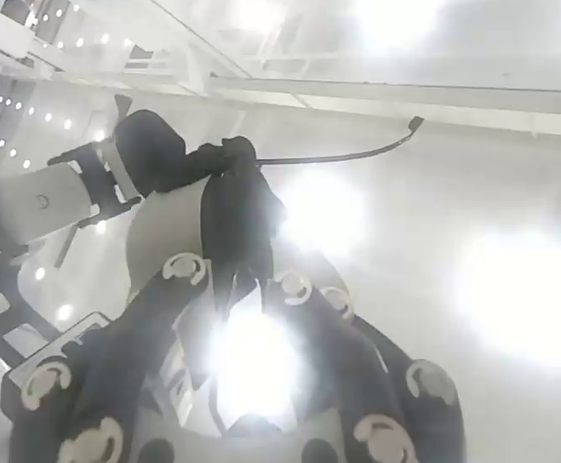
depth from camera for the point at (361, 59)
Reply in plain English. Estimated at 4.73 meters.
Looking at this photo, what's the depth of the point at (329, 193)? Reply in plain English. I'd say 5.31 meters.
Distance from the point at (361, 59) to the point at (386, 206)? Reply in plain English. roughly 1.91 meters
